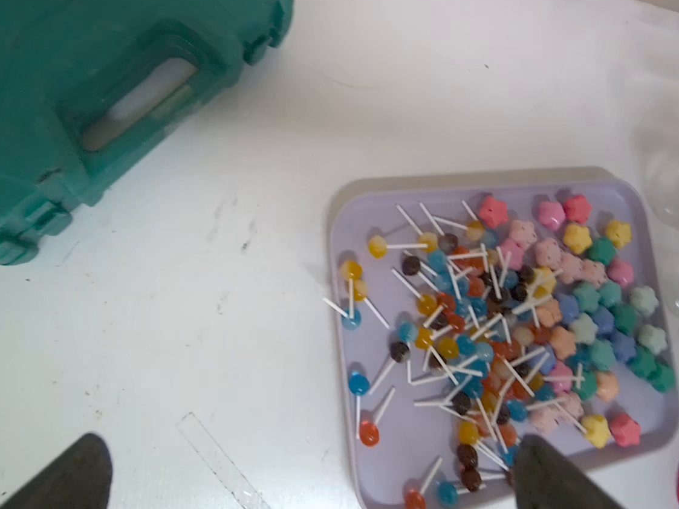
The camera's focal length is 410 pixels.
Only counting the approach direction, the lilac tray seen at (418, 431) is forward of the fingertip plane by 14.2cm.
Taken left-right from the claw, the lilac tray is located 7.7cm to the right.
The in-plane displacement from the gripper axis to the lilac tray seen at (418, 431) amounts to 7.7cm to the right and 17.4cm down.
